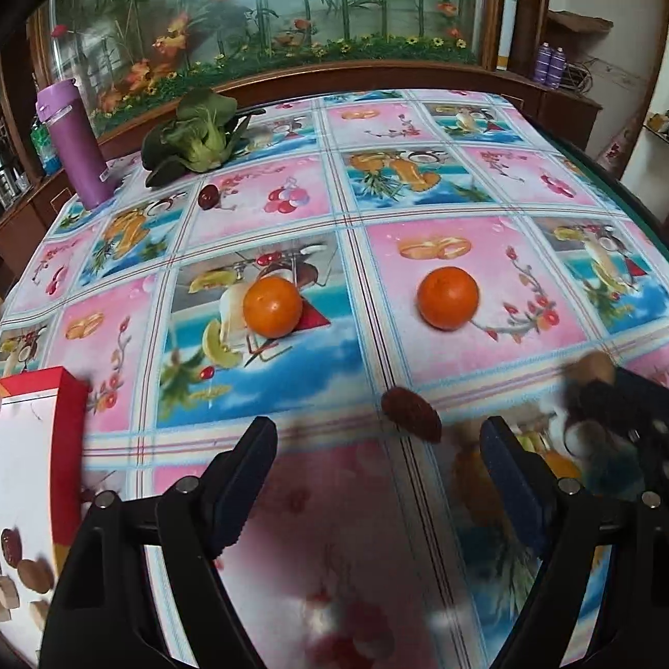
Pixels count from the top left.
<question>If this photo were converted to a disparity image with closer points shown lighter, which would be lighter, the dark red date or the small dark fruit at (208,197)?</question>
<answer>The dark red date</answer>
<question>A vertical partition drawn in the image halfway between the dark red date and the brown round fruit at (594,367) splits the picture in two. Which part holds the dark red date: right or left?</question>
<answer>Left</answer>
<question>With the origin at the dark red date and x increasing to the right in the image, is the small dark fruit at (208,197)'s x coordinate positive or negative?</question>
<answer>Negative</answer>
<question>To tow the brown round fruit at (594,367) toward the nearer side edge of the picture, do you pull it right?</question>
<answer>Yes</answer>
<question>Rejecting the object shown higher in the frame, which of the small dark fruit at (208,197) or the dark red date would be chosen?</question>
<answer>The dark red date</answer>
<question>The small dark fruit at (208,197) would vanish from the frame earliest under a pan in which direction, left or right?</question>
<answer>Right</answer>
